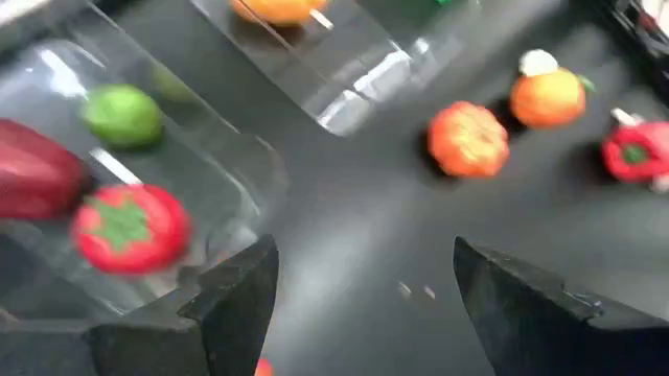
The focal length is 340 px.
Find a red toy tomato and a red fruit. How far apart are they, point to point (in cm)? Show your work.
Red toy tomato: at (131, 231), depth ~ 22.4 cm
Red fruit: at (43, 175), depth ~ 22.7 cm
Difference in the image plane ~ 7.2 cm
Depth difference = 22.7 - 22.4 = 0.3 cm
Distance = sqrt(difference in the image plane**2 + depth difference**2) = sqrt(7.2**2 + 0.3**2) = 7.2 cm
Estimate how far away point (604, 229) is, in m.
0.448
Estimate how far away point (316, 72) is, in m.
0.364
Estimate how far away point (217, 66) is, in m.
0.334
